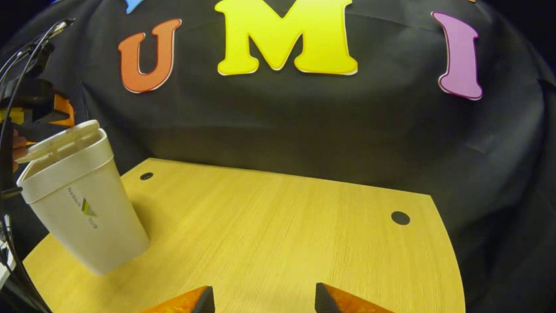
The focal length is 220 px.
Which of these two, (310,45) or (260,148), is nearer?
(310,45)

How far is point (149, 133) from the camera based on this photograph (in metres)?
0.679

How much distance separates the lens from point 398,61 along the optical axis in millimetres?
408

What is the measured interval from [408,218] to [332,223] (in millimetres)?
218

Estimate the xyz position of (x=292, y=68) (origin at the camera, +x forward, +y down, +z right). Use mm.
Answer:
(485, -248, 36)

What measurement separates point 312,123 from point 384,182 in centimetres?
29.1

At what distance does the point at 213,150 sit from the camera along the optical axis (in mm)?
665

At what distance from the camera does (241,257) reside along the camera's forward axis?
1.152 feet

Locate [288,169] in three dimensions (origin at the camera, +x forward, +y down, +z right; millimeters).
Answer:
(638, 44, 30)

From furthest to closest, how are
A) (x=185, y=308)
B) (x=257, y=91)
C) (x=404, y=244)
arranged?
(x=257, y=91), (x=404, y=244), (x=185, y=308)

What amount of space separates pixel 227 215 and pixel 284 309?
28.4cm

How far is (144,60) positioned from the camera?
0.553m

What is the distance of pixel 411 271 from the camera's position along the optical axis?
0.978ft

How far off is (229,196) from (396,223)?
1.438 feet

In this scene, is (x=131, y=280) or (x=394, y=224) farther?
(x=394, y=224)

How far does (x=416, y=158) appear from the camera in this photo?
0.508 metres

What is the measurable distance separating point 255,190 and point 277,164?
115 mm

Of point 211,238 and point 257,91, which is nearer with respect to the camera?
point 211,238

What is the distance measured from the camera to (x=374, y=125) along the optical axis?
503 mm

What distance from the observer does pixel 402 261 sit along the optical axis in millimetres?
325

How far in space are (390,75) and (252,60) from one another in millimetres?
337

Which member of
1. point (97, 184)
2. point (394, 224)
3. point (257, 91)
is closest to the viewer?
point (97, 184)

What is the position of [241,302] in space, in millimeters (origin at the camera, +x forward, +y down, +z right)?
(255, 255, -55)
